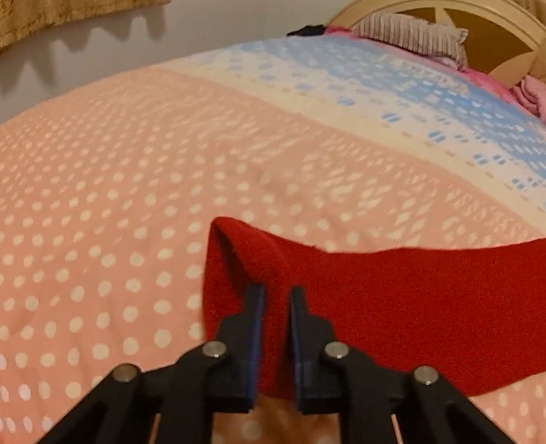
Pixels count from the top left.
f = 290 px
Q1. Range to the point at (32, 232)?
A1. 7 in

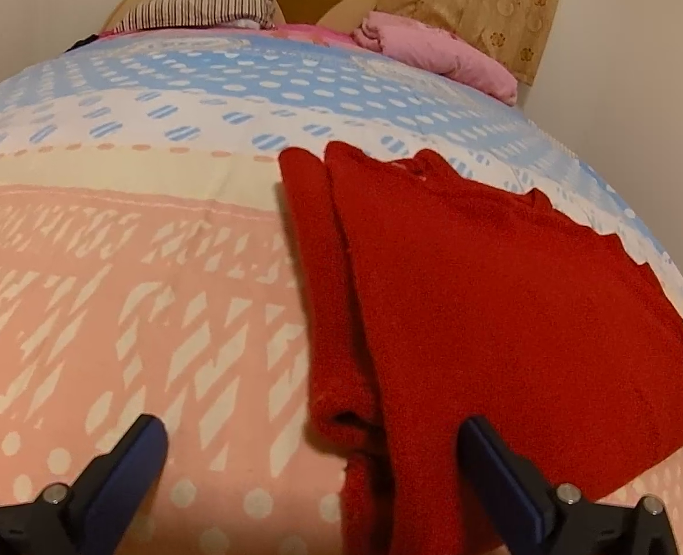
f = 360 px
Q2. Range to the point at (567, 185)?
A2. 19 in

